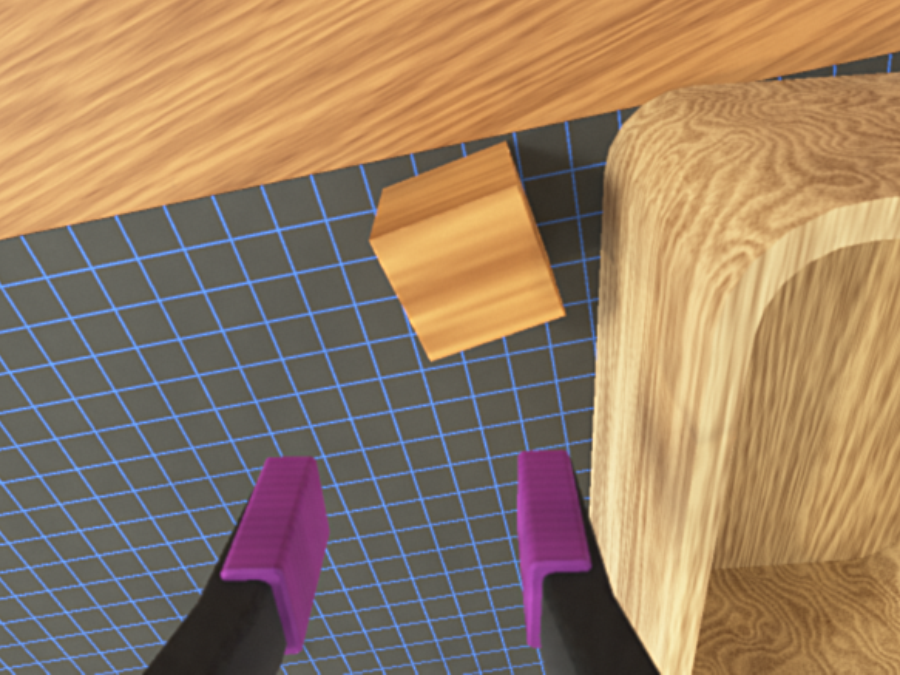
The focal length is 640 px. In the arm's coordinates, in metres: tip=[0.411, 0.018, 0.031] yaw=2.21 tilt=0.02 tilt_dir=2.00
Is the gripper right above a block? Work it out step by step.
Block: pixel (465, 254)
Going straight down, the gripper lands at: (430, 310)
Error right in the image: about 0.010 m
Error up in the image: about 0.015 m
Image right, in the arm's axes = (cos(yaw), sin(yaw)) = (cos(2.21), sin(2.21)) = (-0.597, 0.803)
Image up, in the arm's axes = (-sin(yaw), cos(yaw)) = (-0.803, -0.597)
Move = error right * image right + error up * image up = 0.010 * (-0.597, 0.803) + 0.015 * (-0.803, -0.597) = (-0.018, -0.001) m
New position = tip + move = (0.411, 0.018) + (-0.018, -0.001) = (0.393, 0.017) m
Length of the move = sqrt((-0.018)^2 + (-0.001)^2) = 0.018 m
Lined up (within 0.02 m)? 0.018 < 0.02, so yes
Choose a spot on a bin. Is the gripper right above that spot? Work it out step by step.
Bin: pixel (823, 382)
Going straight down, the gripper lands at: (430, 310)
Error right in the image: about 0.132 m
Error up in the image: about -0.053 m
Image right, in the arm's axes = (cos(yaw), sin(yaw)) = (cos(2.21), sin(2.21)) = (-0.597, 0.803)
Image up, in the arm's axes = (-sin(yaw), cos(yaw)) = (-0.803, -0.597)
Move = error right * image right + error up * image up = 0.132 * (-0.597, 0.803) + (-0.053) * (-0.803, -0.597) = (-0.036, 0.138) m
New position = tip + move = (0.411, 0.018) + (-0.036, 0.138) = (0.375, 0.156) m
Length of the move = sqrt((-0.036)^2 + 0.138^2) = 0.143 m
Lined up (within 0.02 m)? 0.143 >= 0.02, so no
